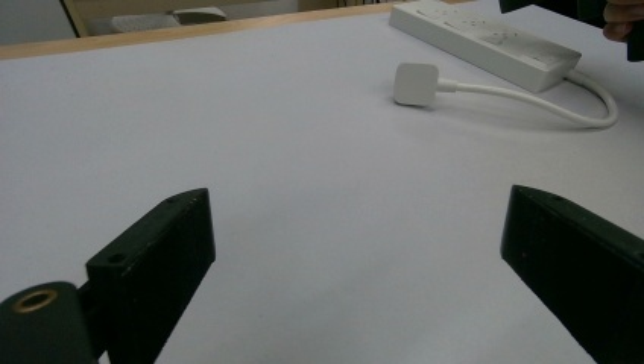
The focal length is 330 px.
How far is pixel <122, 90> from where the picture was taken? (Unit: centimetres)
~28.9 centimetres
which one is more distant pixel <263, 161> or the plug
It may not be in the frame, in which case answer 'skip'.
the plug
